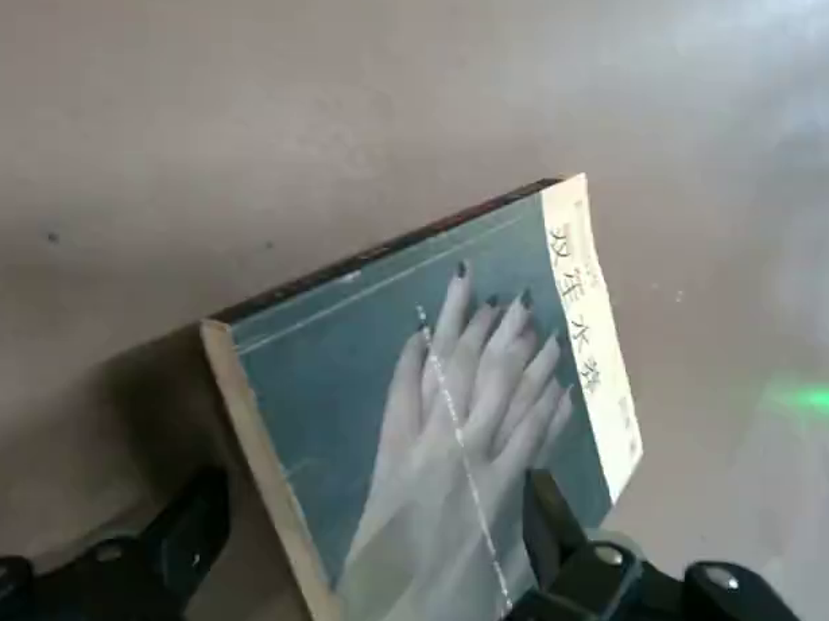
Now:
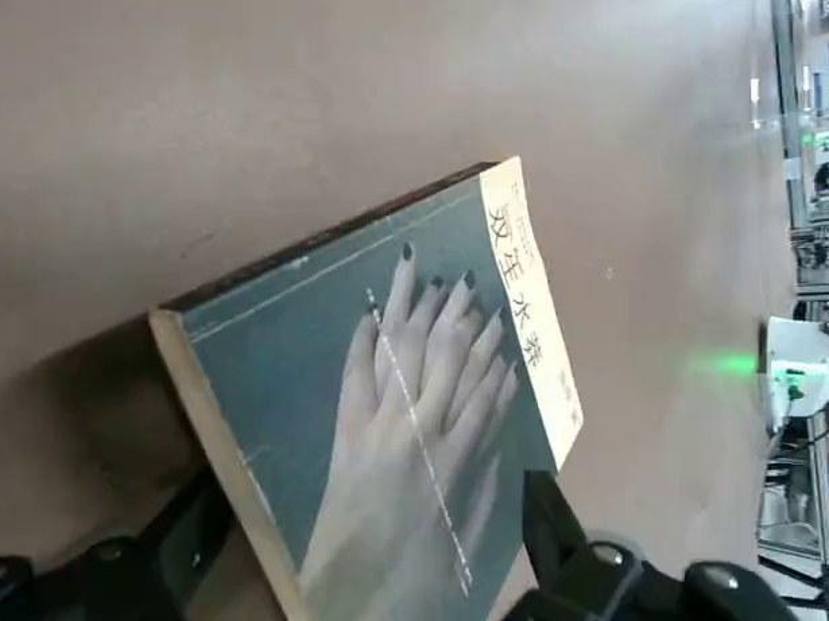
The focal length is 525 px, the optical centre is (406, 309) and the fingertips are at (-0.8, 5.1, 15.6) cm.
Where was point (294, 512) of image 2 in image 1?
[331, 526]
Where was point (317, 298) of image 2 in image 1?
[367, 313]
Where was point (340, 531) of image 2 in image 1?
[377, 548]
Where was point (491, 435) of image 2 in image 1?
[541, 462]
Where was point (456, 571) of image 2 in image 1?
[496, 602]
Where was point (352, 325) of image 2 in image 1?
[401, 342]
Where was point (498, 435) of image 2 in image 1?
[549, 462]
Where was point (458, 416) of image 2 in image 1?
[507, 441]
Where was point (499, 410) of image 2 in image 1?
[551, 436]
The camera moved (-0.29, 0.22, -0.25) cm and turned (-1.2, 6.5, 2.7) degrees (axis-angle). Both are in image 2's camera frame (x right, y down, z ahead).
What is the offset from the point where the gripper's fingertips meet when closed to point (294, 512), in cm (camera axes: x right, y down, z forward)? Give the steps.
Match in image 1: (331, 526)
Lens distortion: small
Corrected for the turn = (331, 526) rotated by (1.2, -6.5, -2.7) degrees = (280, 523)
Shift in x = 280 - 294 = -14 px
Pixels from centre = 280 - 406 = -126 px
Depth = (focal length × move right - pixels from centre × move ahead) / shift = (525 × (-0.29) - (-126) × (-0.25)) / (-14) = (-152.25 - 31.5) / (-14) = -183.75 / (-14) = 13.1 cm
Right of the camera = (x - centre x) × depth / focal length = (294 - 406) × 13.1 / 525 = -2.8 cm
Down from the camera = (y - centre y) × depth / focal length = (512 - 309) × 13.1 / 525 = 5.1 cm
Offset = (right, down, depth) - fingertips = (-2.8, 5.1, 13.1) - (-0.8, 5.1, 15.6) = (-2.0, 0.0, -2.5) cm
If I closed now, would that point be between the fingertips? maybe
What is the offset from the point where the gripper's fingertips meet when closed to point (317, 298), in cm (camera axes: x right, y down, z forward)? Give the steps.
Match in image 1: (367, 313)
Lens distortion: small
Corrected for the turn = (367, 313) rotated by (1.2, -6.5, -2.7) degrees = (306, 305)
Shift in x = 306 - 317 = -11 px
Pixels from centre = 306 - 406 = -100 px
Depth = (focal length × move right - pixels from centre × move ahead) / shift = (525 × (-0.29) - (-100) × (-0.25)) / (-11) = (-152.25 - 25) / (-11) = -177.25 / (-11) = 16.1 cm
Right of the camera = (x - centre x) × depth / focal length = (317 - 406) × 16.1 / 525 = -2.7 cm
Down from the camera = (y - centre y) × depth / focal length = (298 - 309) × 16.1 / 525 = -0.3 cm
Offset = (right, down, depth) - fingertips = (-2.7, -0.3, 16.1) - (-0.8, 5.1, 15.6) = (-1.9, -5.4, 0.5) cm
If I closed now, would that point be between the fingertips? no
